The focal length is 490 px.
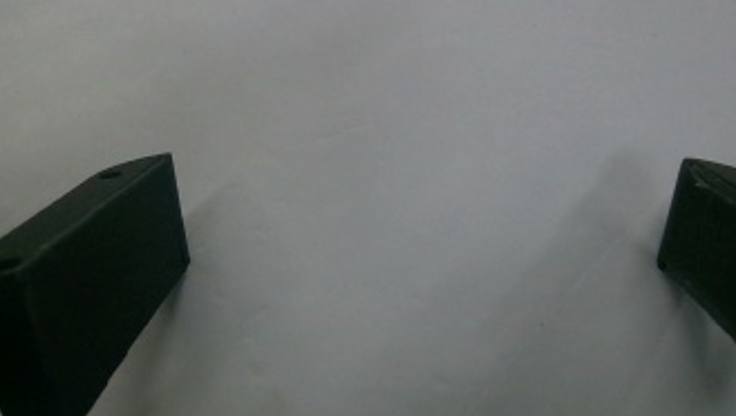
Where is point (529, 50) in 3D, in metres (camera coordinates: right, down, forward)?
(0.039, -0.038, 0.115)

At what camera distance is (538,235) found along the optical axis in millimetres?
97

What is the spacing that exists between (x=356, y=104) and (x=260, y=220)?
0.111 ft

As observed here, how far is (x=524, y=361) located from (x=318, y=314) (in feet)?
0.13

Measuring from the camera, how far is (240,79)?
11.3 cm

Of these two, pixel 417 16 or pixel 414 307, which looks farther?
pixel 417 16

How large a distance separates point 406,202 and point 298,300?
2.9 centimetres

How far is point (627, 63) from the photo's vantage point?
0.371 ft

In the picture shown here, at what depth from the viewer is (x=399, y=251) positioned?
97mm

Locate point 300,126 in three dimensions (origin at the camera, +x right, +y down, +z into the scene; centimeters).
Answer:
(-1.5, -1.8, 10.8)

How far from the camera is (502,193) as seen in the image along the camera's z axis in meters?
0.10

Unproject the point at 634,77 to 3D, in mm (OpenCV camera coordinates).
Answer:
(64, -31, 112)

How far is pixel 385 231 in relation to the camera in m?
0.10

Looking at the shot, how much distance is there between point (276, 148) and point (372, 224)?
0.089ft

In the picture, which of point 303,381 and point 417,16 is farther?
point 417,16

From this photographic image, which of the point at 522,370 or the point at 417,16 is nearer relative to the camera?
the point at 522,370

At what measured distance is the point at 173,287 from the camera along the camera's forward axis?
0.10 m

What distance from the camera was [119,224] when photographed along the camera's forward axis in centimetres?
6.9

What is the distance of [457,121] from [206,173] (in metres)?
0.06

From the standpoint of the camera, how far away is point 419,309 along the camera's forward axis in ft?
0.30

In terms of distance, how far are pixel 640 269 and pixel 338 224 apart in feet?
0.20
